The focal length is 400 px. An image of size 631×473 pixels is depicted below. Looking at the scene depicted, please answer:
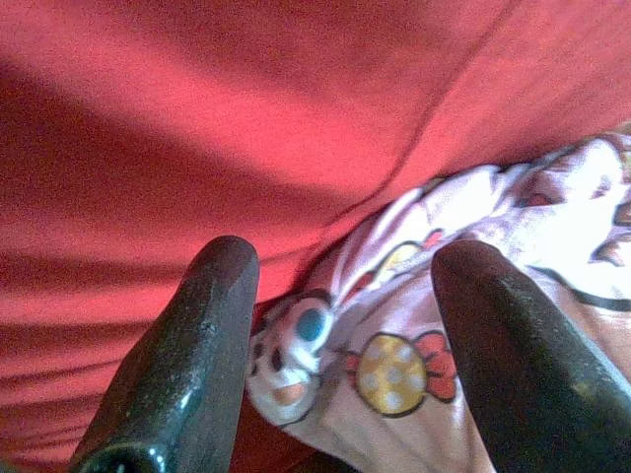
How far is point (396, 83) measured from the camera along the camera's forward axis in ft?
0.425

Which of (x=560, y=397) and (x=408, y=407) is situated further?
(x=408, y=407)

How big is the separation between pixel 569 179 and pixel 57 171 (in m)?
0.504

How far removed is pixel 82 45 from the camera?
66mm

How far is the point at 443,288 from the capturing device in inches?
3.95

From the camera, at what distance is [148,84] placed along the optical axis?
0.257ft

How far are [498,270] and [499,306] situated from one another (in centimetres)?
1.1

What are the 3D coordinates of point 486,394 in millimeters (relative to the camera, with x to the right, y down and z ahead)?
(33, 31, 76)

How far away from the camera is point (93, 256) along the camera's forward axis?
123mm

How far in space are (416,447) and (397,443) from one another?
16 mm

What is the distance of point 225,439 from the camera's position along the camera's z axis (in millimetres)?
72

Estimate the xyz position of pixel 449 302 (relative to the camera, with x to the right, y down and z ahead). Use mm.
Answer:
(32, 16, 96)

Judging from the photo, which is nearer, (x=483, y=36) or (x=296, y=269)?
(x=483, y=36)

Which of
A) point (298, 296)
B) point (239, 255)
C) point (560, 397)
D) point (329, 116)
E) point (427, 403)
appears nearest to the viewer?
point (560, 397)

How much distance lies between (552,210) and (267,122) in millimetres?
400

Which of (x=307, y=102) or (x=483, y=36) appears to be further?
(x=483, y=36)

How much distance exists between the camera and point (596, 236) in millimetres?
390

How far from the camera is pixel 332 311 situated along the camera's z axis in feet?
1.159

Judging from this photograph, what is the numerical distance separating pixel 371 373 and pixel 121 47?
0.329m

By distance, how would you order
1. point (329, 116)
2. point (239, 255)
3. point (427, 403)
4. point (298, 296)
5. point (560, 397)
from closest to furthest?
point (560, 397) < point (239, 255) < point (329, 116) < point (427, 403) < point (298, 296)

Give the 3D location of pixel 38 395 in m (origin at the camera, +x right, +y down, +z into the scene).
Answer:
(-0.142, 0.082, 0.204)

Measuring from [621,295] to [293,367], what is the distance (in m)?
0.279

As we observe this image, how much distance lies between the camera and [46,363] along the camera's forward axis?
17.6 cm
